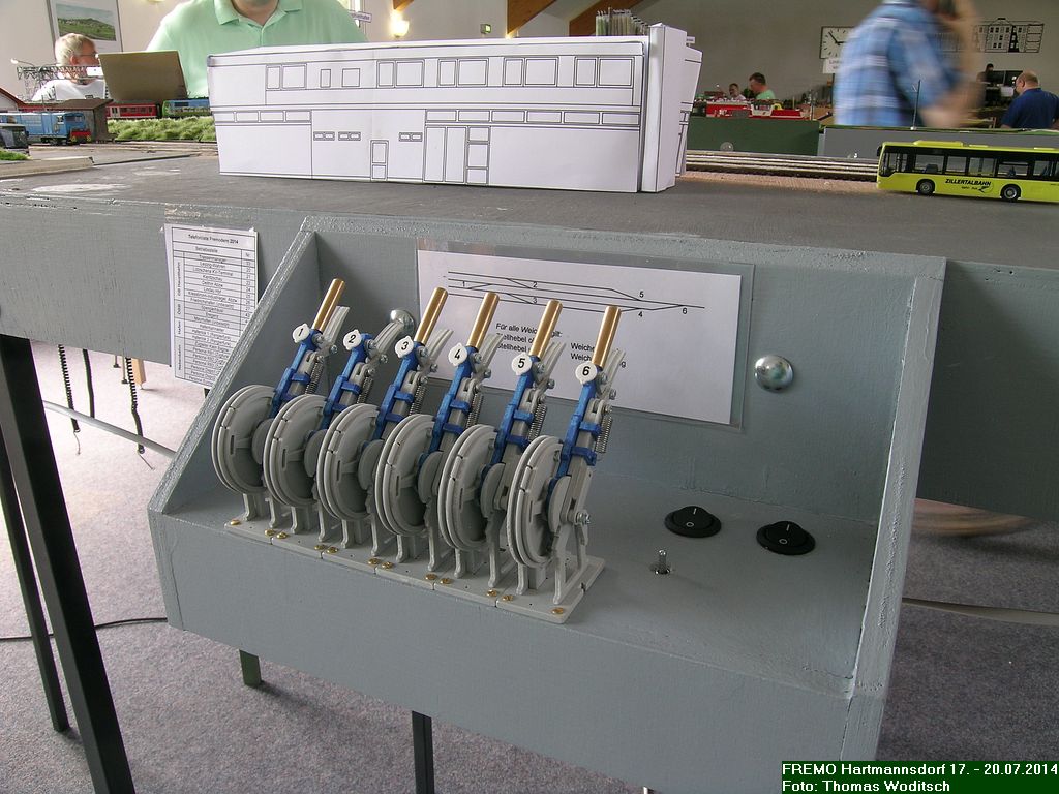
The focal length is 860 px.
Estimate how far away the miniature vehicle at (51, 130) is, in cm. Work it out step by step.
Endpoints: (0, 124), (89, 124)
Physical span ≈ 13.8 cm
Apparent span = 89 − 0 = 89 px
Depth = focal length × physical span / apparent span = 860 × 13.8 / 89 = 133.3 cm
